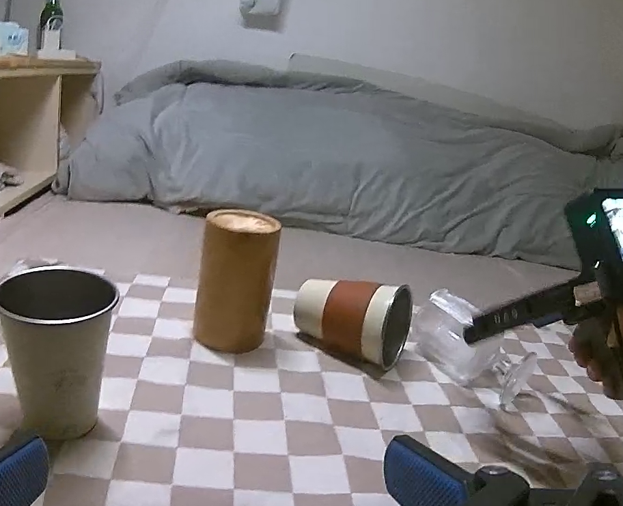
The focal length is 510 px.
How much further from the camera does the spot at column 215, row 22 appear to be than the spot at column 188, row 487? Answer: 109.1 centimetres
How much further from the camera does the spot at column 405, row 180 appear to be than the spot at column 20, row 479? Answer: 112.3 centimetres
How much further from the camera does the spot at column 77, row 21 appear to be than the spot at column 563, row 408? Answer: 83.6 centimetres
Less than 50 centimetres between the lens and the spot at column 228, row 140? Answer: no
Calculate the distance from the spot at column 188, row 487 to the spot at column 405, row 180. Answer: 103.4 centimetres
